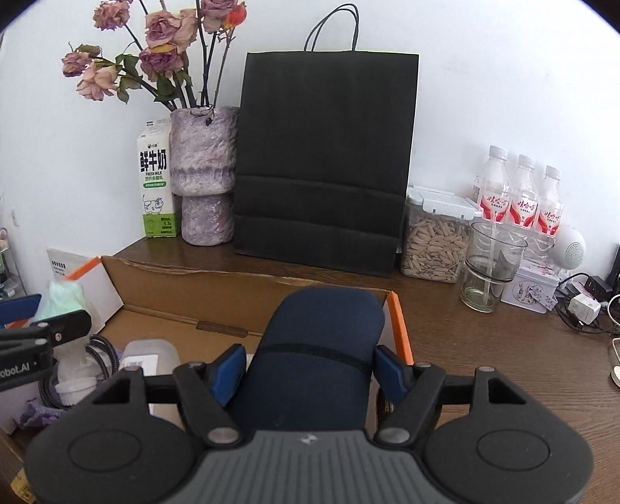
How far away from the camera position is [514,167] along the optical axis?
1.287 feet

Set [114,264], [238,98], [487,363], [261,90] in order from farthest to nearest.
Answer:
[238,98], [261,90], [114,264], [487,363]

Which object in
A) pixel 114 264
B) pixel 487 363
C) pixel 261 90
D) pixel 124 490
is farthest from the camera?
pixel 261 90

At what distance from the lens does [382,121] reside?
34.8 cm

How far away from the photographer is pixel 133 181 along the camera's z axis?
613mm

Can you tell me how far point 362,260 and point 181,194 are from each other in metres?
0.309

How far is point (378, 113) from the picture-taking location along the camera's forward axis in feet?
1.137

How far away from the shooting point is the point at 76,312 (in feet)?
0.487

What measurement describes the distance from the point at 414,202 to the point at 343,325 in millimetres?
300

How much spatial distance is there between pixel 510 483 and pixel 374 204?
380 mm

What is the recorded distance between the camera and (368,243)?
1.357 feet

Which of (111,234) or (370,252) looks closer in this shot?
(370,252)

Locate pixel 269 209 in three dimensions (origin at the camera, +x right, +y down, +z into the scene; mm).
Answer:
(-60, -65, 437)

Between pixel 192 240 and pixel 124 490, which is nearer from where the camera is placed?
pixel 124 490

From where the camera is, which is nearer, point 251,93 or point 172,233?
point 251,93

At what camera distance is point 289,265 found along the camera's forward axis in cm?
45.0

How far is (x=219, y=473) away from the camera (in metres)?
0.039

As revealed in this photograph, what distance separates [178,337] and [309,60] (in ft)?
1.298

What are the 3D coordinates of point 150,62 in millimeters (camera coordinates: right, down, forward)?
(-217, -270, 294)

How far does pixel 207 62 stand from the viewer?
1.134 ft

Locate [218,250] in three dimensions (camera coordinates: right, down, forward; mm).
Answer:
(-158, -5, 488)

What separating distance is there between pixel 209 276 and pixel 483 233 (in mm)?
353

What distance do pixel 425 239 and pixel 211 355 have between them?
0.320 m
